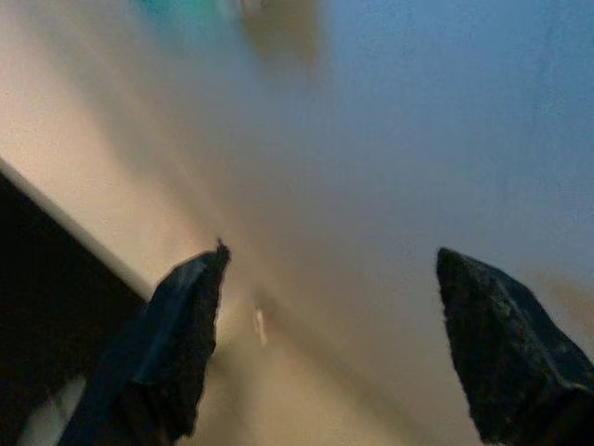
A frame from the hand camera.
<question>Give me the range from the camera to the spot at (155, 373).
[1] 67 millimetres
[2] 41 millimetres</question>
<answer>1</answer>
<question>which one closer to camera, the spot at (169, 416) or the spot at (271, 351)?
[1] the spot at (169, 416)
[2] the spot at (271, 351)</question>
<answer>1</answer>
<question>Please report the distance between the lens and the spot at (138, 426).
[1] 68 millimetres
[2] 133 millimetres</question>
<answer>1</answer>
<question>Give the depth of the spot at (499, 372) relative to the camera.
[1] 43 millimetres
[2] 151 millimetres
[3] 80 millimetres
[4] 283 millimetres</question>
<answer>3</answer>
